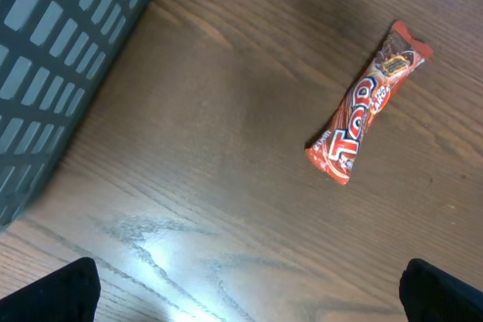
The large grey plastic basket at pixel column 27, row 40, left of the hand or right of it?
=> left
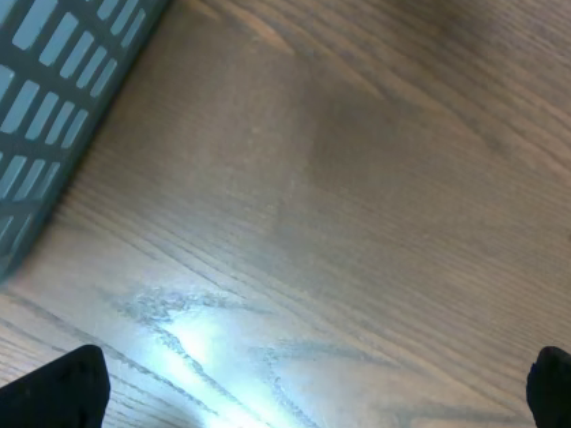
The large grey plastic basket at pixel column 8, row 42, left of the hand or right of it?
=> left
